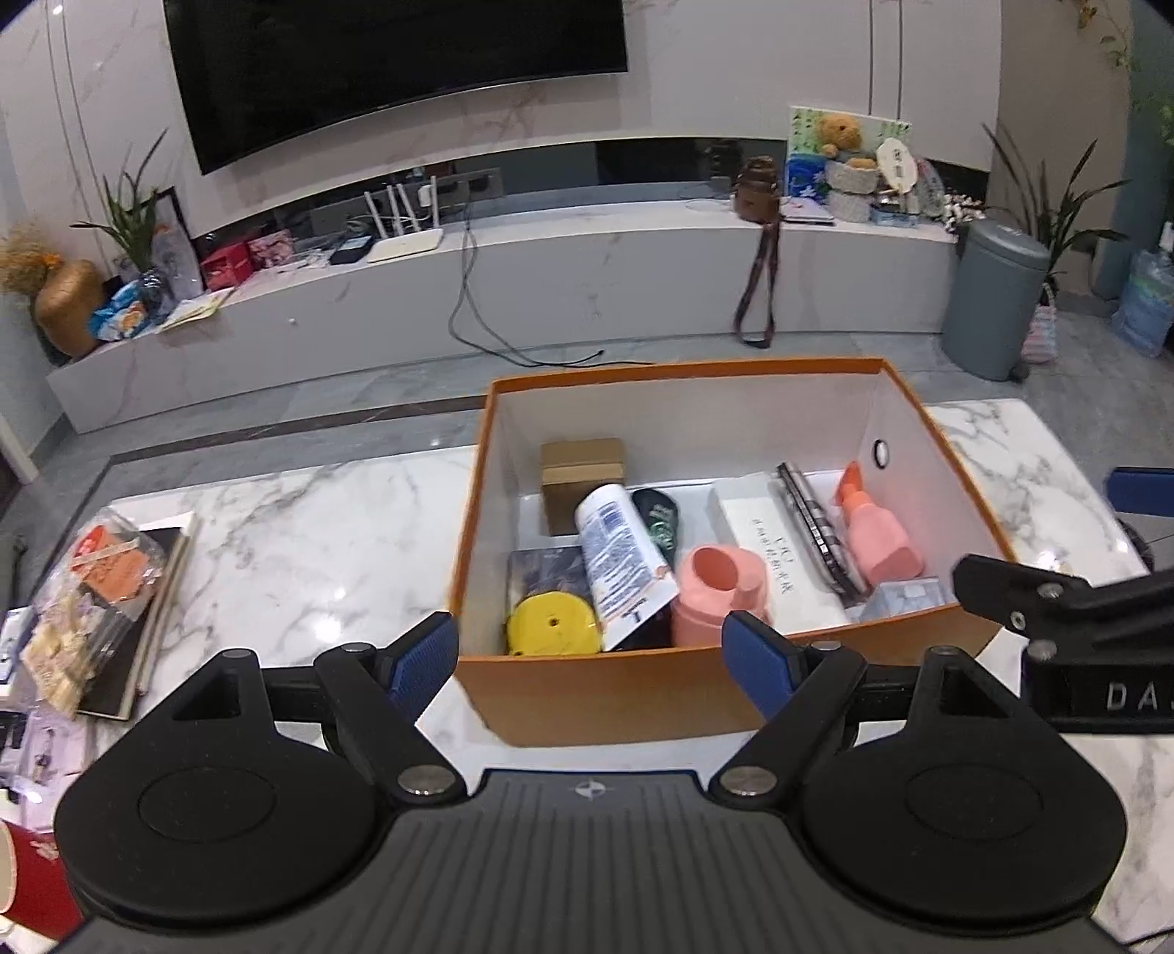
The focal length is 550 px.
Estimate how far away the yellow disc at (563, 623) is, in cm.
31.5
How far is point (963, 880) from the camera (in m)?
0.035
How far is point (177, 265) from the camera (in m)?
1.282
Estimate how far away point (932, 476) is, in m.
0.307
